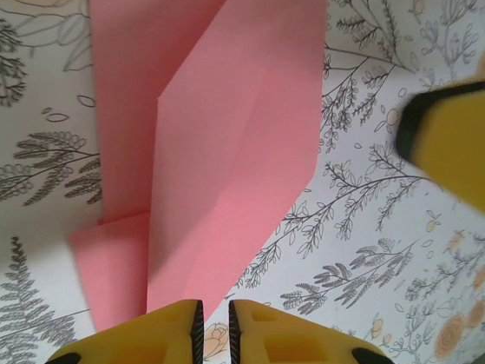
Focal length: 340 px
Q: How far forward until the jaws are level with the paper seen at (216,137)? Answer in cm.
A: 5.7 cm
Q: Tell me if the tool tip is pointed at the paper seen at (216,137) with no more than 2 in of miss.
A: yes
